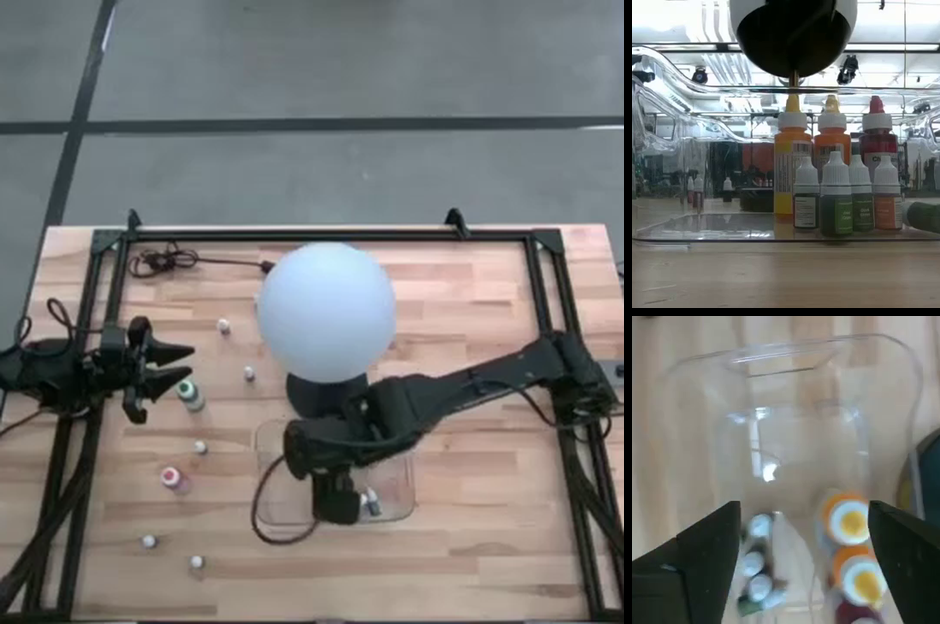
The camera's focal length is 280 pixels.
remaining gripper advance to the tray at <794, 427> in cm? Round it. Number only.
18

